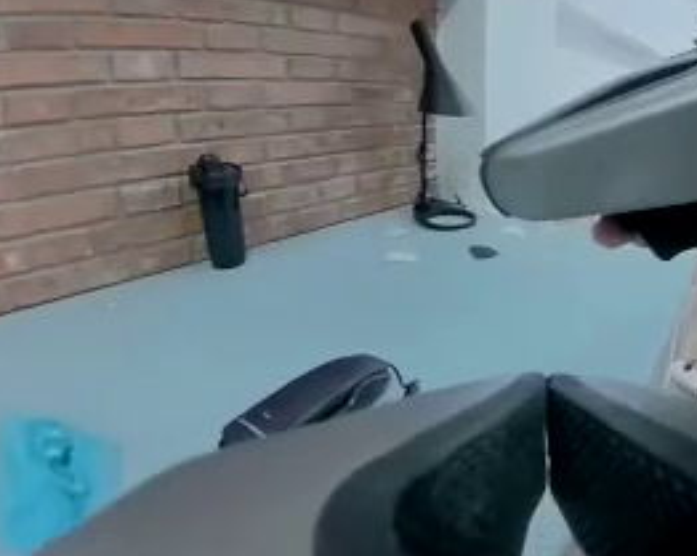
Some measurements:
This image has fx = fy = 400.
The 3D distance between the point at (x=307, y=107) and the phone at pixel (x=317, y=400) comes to 70.7 centimetres.
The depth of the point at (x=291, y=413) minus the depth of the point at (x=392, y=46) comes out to -58.9 centimetres.
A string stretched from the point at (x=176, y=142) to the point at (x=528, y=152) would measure 81.8 centimetres.
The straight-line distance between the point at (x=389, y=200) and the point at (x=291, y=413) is 83.0 centimetres.
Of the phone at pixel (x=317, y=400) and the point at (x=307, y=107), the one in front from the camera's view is the phone at pixel (x=317, y=400).
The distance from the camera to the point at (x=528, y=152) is 8.2 centimetres.
